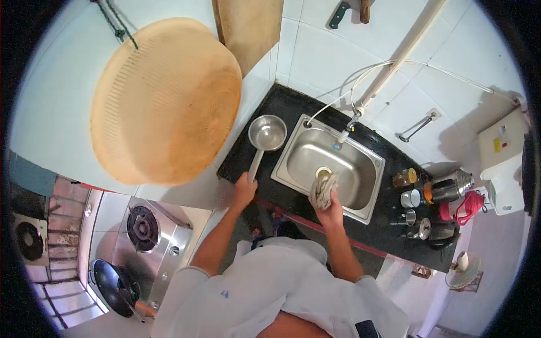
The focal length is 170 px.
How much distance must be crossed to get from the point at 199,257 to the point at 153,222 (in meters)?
0.416

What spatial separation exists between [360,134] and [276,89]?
48.0 cm

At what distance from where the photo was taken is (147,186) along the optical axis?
0.957 ft

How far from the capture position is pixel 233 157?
2.318 ft

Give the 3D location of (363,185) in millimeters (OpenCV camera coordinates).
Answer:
(508, 73, 871)

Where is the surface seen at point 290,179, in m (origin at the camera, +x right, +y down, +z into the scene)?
(0.079, 0.032, 0.724)

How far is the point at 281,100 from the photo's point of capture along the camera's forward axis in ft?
2.564

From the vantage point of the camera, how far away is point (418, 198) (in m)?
0.619

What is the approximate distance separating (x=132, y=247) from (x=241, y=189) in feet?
2.167

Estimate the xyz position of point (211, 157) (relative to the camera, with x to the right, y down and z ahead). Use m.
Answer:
(-0.115, -0.028, 0.312)

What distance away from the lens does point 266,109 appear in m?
0.787

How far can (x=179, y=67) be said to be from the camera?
16.5cm

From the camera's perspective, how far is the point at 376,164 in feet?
2.479

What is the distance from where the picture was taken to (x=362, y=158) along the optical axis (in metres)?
0.865

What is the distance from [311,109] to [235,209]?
1.910 ft

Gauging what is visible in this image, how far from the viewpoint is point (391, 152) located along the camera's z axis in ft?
2.491
